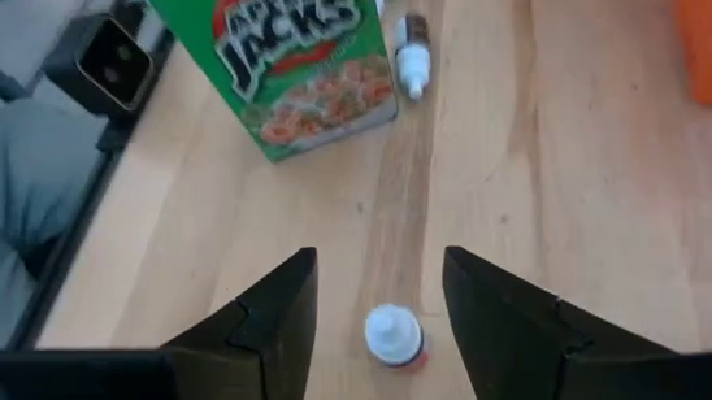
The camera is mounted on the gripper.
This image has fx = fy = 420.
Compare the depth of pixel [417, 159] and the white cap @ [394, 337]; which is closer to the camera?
the white cap @ [394, 337]
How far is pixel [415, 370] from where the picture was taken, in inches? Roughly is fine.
6in
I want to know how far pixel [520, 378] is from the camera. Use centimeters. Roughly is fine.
7cm
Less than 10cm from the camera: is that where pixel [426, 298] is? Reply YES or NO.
NO
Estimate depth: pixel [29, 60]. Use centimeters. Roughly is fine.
192cm
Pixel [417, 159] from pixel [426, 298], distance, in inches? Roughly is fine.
3in
